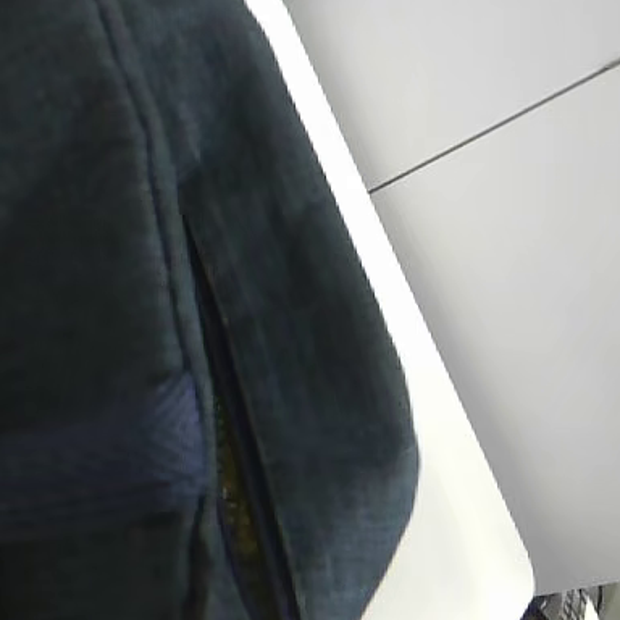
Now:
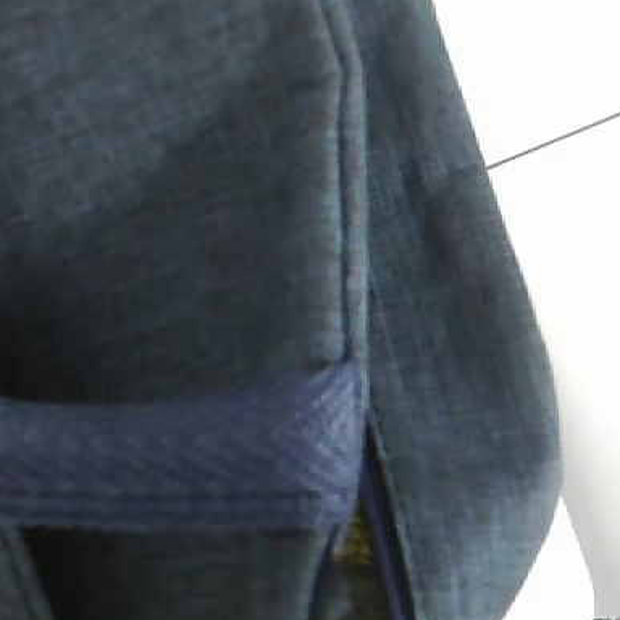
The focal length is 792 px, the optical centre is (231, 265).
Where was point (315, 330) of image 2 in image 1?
[155, 350]
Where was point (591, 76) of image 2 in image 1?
[493, 82]
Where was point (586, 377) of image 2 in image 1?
[519, 366]
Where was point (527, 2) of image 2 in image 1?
[427, 17]
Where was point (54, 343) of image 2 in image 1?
out of view
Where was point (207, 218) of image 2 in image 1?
[57, 265]
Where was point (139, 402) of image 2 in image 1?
[14, 431]
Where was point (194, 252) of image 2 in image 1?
[49, 295]
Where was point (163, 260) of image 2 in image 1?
[24, 305]
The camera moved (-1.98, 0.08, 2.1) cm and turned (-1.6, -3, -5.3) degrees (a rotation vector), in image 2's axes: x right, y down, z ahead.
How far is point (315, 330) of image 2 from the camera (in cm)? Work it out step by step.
In image 1: (155, 350)
Lens distortion: small
Without the rotation = (155, 350) rotated by (1.6, 3, 5.3) degrees = (190, 322)
Parallax in x = 190 - 315 = -125 px
Pixels from centre = 190 - 231 = -41 px
Depth = (focal length × move right - pixels from centre × move ahead) / parallax = (792 × (-1.98) - (-41) × 2.1) / (-125) = (-1568.16 - (-86.1)) / (-125) = -1482.06 / (-125) = 11.9 cm
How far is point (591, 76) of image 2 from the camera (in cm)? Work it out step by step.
In image 1: (493, 82)
Lens distortion: small
Without the rotation = (493, 82) rotated by (1.6, 3, 5.3) degrees = (559, 82)
Parallax in x = 559 - 591 = -32 px
Pixels from centre = 559 - 231 = 328 px
Depth = (focal length × move right - pixels from centre × move ahead) / parallax = (792 × (-1.98) - 328 × 2.1) / (-32) = (-1568.16 - 688.8) / (-32) = -2256.96 / (-32) = 70.5 cm
